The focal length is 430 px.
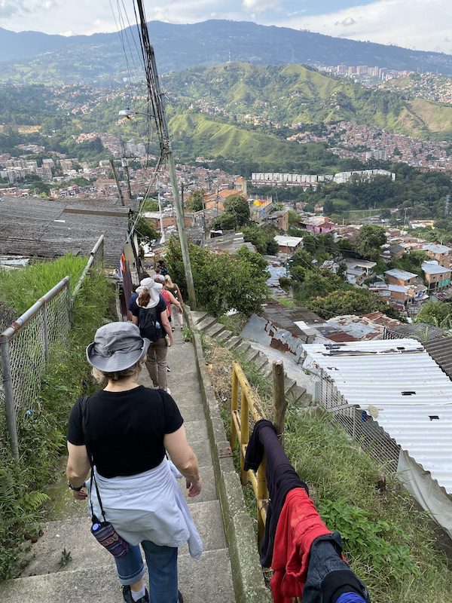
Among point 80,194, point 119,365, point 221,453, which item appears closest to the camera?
point 119,365

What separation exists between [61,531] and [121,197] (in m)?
17.2

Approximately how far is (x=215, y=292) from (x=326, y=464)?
344 inches

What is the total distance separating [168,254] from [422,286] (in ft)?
125

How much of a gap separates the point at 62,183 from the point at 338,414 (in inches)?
3107

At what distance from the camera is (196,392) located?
5699mm

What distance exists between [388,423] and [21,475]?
442 cm

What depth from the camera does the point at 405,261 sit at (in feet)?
160

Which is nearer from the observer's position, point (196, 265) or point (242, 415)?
point (242, 415)

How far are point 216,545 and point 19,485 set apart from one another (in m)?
1.40

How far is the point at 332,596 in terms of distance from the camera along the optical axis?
51.6 inches

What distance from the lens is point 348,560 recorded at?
9.40ft

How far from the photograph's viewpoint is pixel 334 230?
54.9m

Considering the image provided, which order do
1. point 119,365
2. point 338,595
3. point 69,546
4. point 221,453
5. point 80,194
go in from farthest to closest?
point 80,194 → point 221,453 → point 69,546 → point 119,365 → point 338,595

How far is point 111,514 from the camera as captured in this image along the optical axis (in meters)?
1.86

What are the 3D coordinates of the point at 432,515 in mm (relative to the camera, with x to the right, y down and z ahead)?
(2435, 2524, 5043)

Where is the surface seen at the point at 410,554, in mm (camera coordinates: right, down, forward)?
(1441, 1969, 3324)

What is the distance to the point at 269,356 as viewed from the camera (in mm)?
10453

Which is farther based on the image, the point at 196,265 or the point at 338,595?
the point at 196,265

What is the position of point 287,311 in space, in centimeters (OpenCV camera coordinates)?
(273, 45, 1895)

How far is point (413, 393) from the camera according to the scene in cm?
641

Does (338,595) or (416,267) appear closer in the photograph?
(338,595)

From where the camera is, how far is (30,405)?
3473mm
